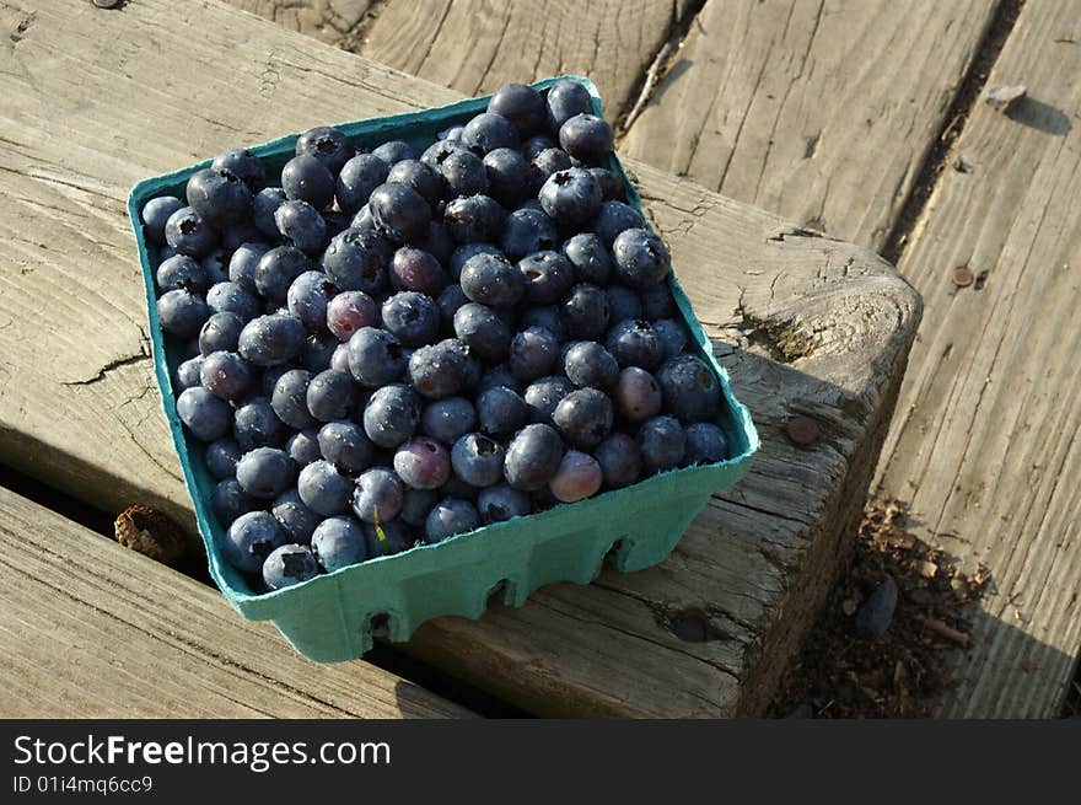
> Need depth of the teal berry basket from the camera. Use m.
0.405 m.
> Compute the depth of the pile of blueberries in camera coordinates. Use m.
0.420 m.
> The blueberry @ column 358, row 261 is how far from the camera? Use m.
0.427 m.
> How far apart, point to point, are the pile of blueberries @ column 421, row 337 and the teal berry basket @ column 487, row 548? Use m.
0.052 m.
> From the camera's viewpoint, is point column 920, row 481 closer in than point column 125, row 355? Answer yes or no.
No.
